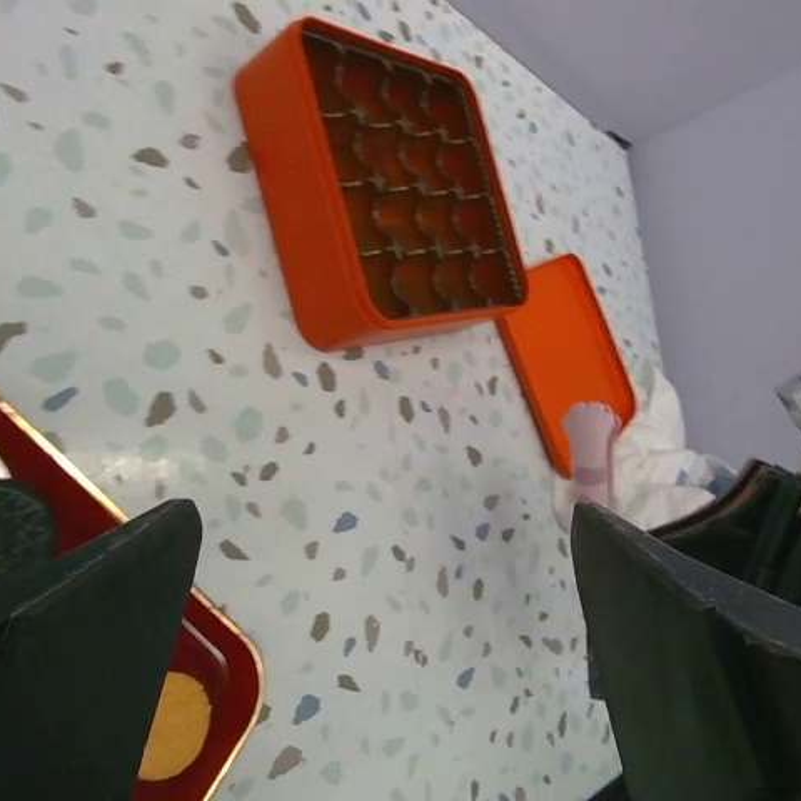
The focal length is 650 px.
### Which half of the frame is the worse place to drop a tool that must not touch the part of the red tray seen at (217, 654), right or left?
left

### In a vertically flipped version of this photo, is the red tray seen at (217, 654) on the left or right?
left

